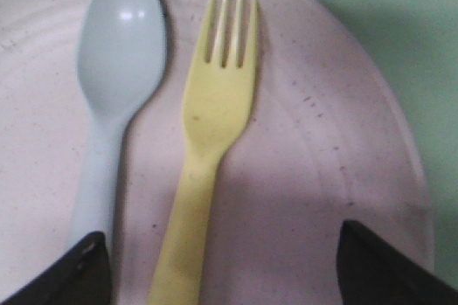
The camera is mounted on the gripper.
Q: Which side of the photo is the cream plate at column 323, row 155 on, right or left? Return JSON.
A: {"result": "right"}
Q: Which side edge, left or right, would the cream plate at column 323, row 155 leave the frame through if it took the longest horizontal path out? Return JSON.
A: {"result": "left"}
